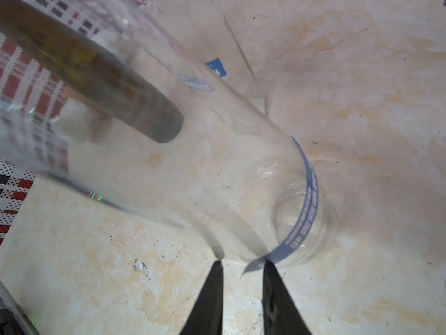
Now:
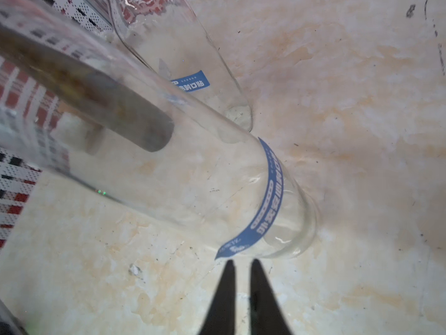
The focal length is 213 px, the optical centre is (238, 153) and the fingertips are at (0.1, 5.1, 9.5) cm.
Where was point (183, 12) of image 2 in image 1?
out of view
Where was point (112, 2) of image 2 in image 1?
out of view
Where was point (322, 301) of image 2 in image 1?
[340, 312]
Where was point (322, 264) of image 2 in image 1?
[341, 273]
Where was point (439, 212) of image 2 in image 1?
out of view
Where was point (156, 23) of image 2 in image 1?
[169, 2]
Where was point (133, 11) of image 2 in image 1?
out of view
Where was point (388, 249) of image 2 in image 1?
[415, 261]
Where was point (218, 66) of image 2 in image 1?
[235, 53]
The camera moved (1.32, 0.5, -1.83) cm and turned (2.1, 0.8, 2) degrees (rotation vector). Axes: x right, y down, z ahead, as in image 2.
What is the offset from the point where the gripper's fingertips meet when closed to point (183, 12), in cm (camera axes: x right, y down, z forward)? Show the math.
Match in image 1: out of view, so can't triangulate
Estimated depth ~ 18.3 cm
Right of the camera ~ -4.8 cm
Down from the camera ~ -11.4 cm
Offset = (right, down, depth) - fingertips = (-4.8, -11.4, 18.3) - (0.1, 5.1, 9.5) = (-4.9, -16.5, 8.8) cm
If I closed now, would that point be between the fingertips? no
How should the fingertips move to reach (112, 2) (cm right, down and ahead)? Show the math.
Match in image 1: out of view, so can't triangulate
Estimated depth ~ 16.1 cm
Right of the camera ~ -9.6 cm
Down from the camera ~ -10.7 cm
Offset = (right, down, depth) - fingertips = (-9.6, -10.7, 16.1) - (0.1, 5.1, 9.5) = (-9.7, -15.8, 6.6) cm
If I closed now, would that point be between the fingertips? no
